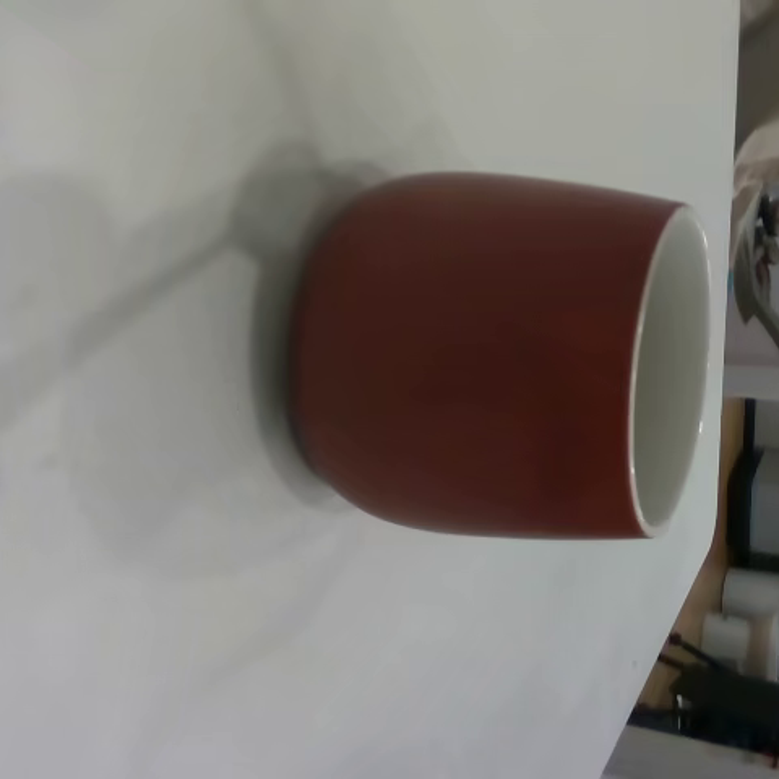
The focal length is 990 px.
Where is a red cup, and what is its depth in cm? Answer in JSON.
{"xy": [500, 333], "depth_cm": 20.6}
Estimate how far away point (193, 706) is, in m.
0.222
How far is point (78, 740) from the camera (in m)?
0.191
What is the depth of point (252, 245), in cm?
22.2
